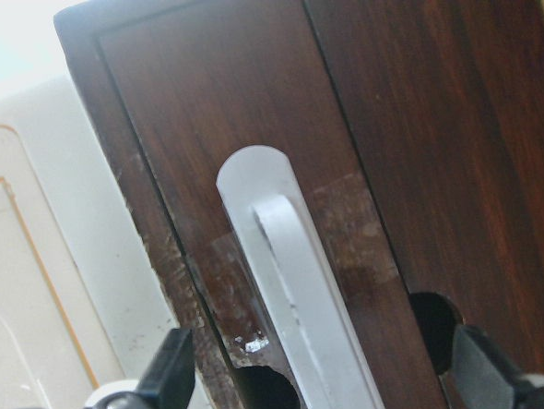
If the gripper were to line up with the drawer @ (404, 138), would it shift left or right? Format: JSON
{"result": "right"}
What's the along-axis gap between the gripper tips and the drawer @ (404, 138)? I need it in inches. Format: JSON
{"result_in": 1.4}
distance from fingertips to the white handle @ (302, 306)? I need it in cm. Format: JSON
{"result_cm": 2.2}
